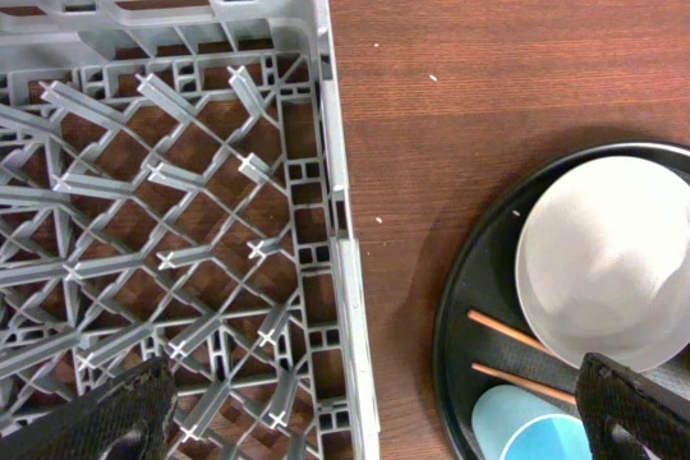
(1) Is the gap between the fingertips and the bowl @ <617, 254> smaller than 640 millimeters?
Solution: Yes.
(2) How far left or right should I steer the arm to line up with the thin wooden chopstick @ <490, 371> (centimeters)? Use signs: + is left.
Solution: -9.5
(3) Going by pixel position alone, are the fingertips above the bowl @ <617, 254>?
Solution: No.
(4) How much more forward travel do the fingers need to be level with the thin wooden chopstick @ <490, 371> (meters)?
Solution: 0.196
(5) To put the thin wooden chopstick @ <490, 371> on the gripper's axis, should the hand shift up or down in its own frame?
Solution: down
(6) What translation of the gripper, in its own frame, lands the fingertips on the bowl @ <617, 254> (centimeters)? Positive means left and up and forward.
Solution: (-21.3, -10.9, 25.1)
